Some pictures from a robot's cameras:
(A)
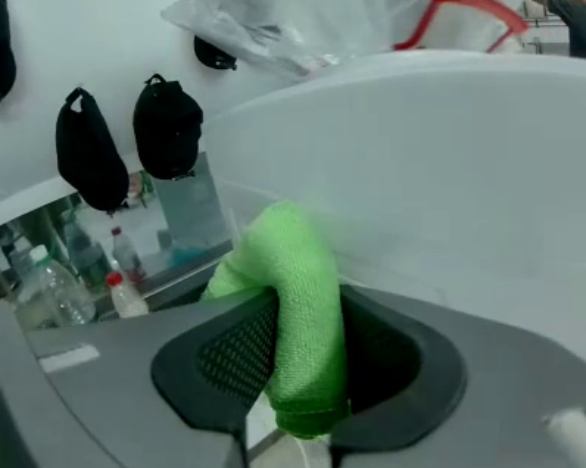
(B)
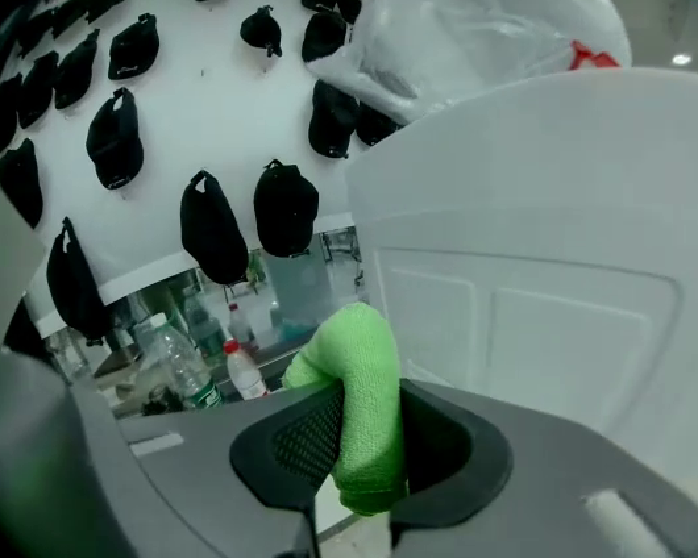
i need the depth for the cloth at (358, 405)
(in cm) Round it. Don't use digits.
Nine centimetres

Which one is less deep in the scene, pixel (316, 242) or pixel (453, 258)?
Pixel (453, 258)

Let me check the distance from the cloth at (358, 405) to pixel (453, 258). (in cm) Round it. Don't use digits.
Nine centimetres

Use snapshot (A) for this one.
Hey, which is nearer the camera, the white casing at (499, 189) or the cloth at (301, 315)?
The white casing

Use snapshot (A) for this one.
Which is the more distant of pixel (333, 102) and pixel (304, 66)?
Pixel (304, 66)

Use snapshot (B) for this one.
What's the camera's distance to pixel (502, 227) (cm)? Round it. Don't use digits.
Seven centimetres

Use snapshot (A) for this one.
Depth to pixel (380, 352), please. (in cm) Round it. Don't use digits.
Eight centimetres

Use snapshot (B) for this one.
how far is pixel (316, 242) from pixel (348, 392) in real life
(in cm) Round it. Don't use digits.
Sixty-four centimetres

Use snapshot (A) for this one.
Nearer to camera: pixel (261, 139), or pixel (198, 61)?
Pixel (261, 139)

